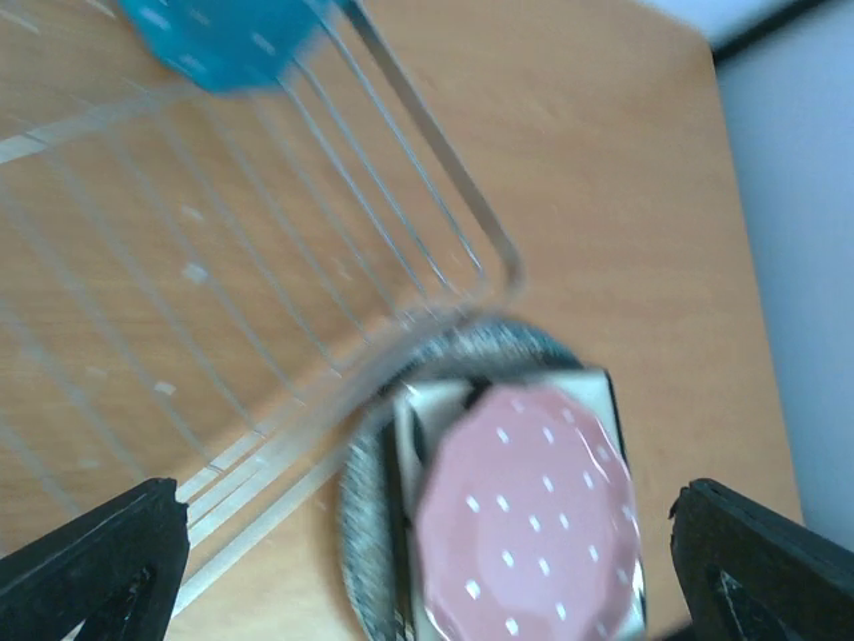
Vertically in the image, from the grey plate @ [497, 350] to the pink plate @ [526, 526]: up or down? Down.
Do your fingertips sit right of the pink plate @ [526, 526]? No.
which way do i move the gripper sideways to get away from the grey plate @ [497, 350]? Left.
